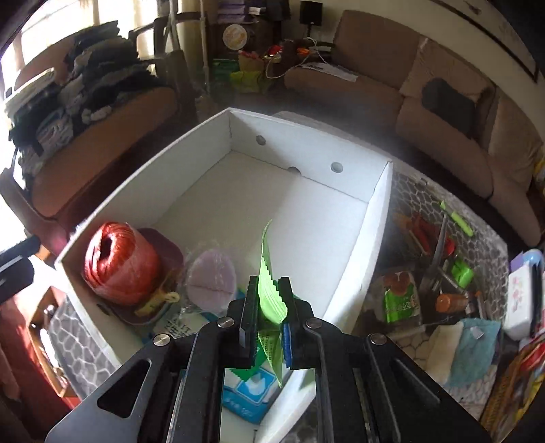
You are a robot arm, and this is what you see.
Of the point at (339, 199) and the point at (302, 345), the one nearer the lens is the point at (302, 345).
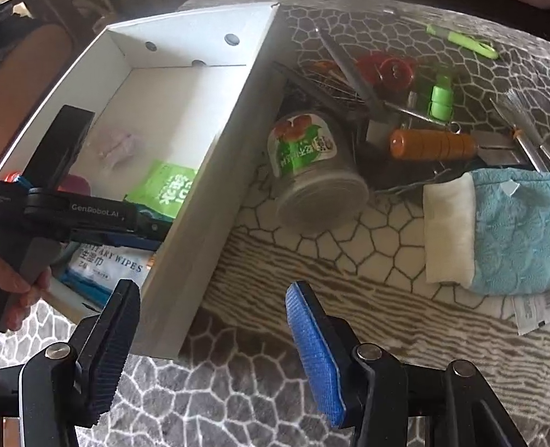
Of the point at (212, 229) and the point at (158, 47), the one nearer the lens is the point at (212, 229).
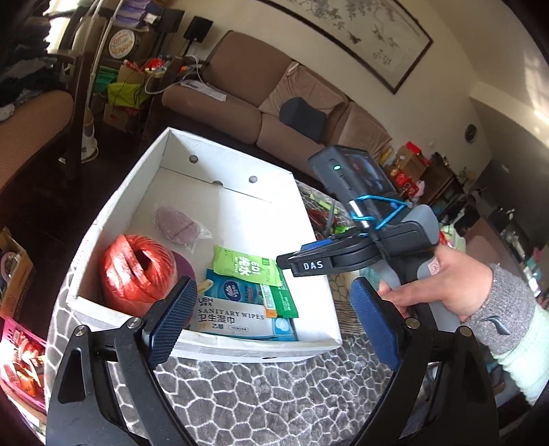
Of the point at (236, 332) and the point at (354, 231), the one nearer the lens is the point at (354, 231).
